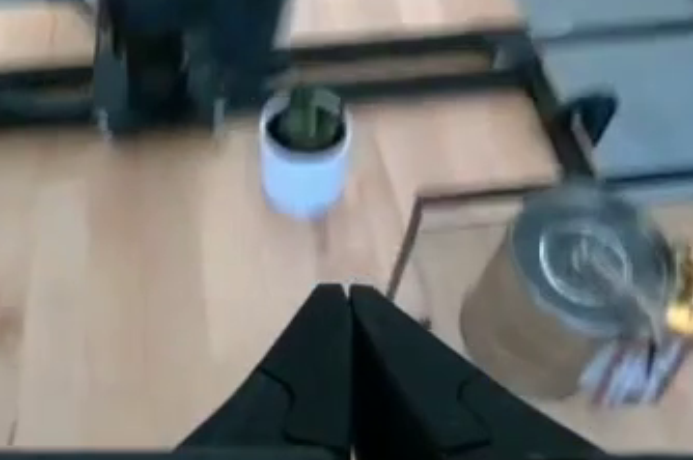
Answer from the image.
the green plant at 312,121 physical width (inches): 2
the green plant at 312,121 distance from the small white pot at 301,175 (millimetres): 44
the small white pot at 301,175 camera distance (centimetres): 55
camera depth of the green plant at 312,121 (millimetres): 545
